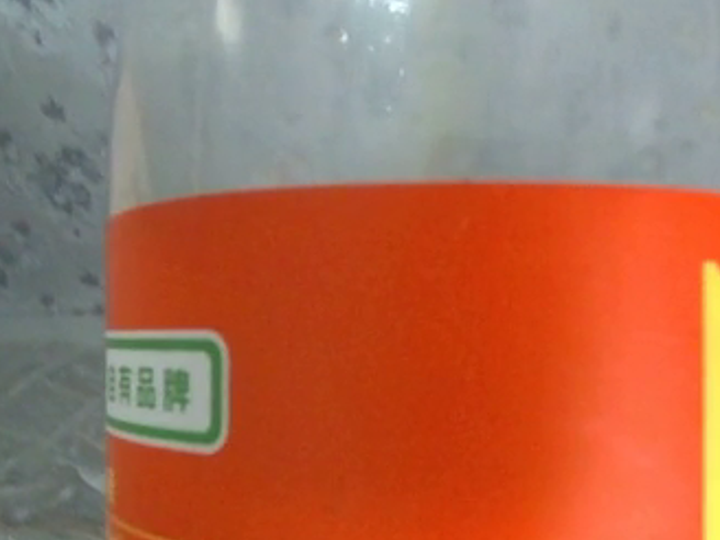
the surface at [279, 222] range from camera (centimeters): 5
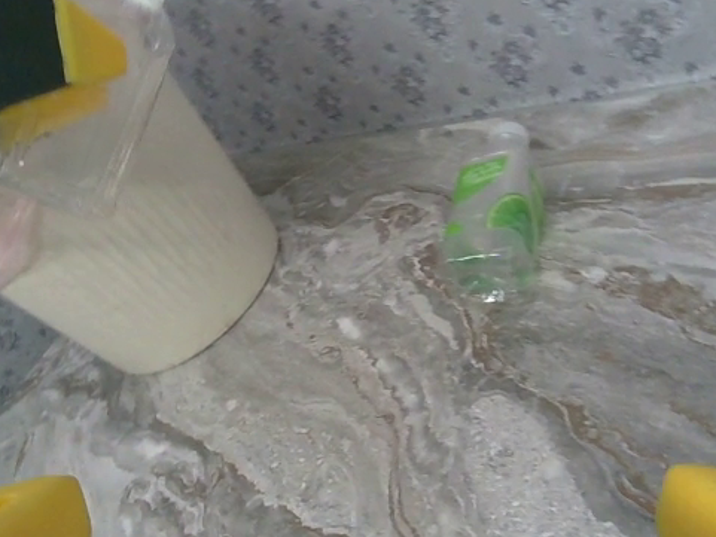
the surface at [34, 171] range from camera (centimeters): 26
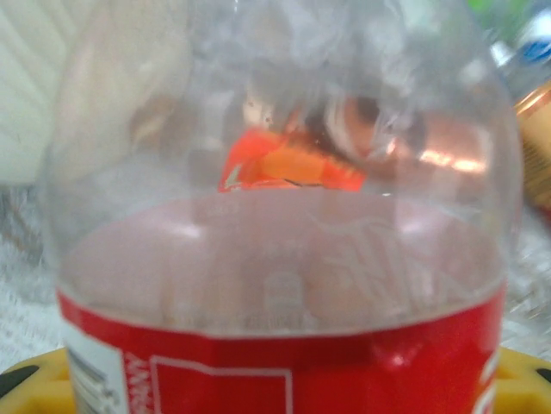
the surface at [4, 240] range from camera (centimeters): 23
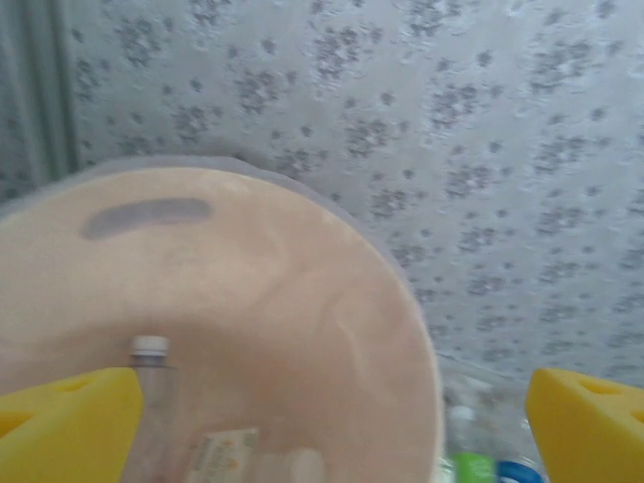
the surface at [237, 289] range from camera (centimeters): 36
